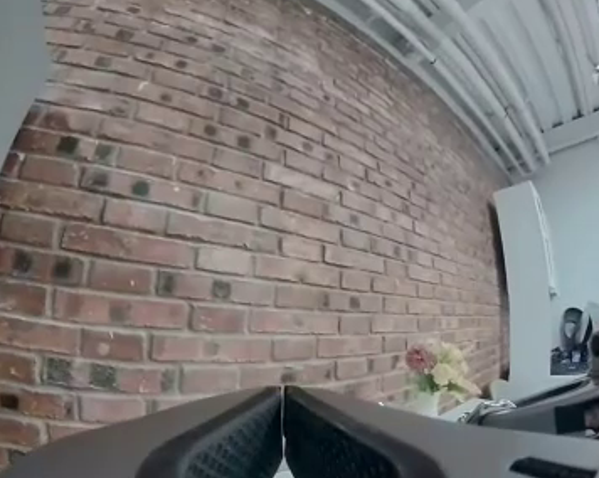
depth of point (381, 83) 1129 mm from the camera.
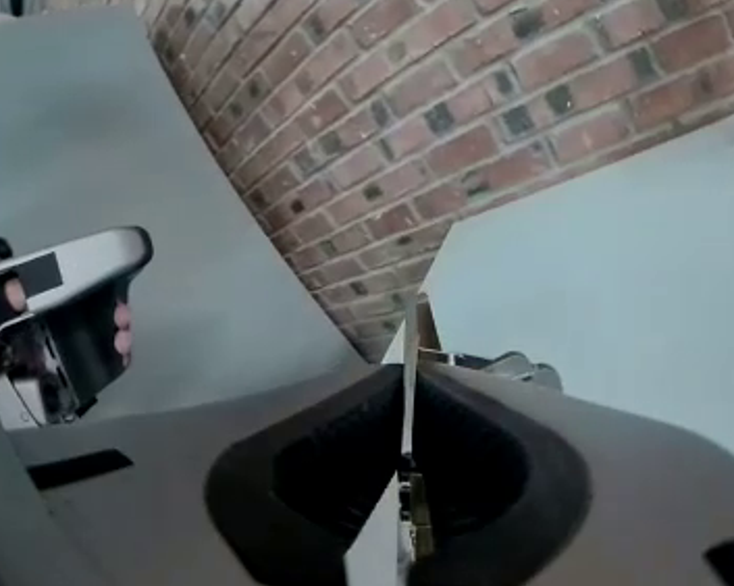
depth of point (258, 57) 469 mm from the camera.
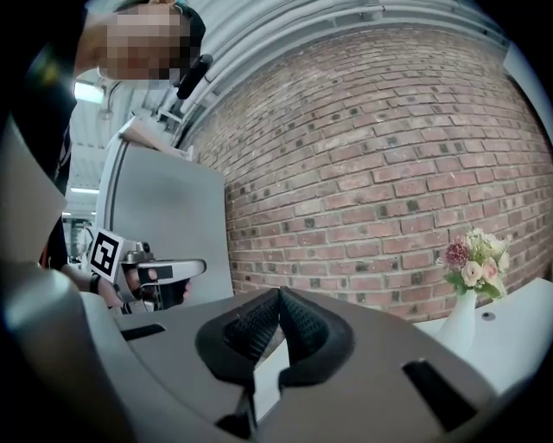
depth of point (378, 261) 370 mm from the camera.
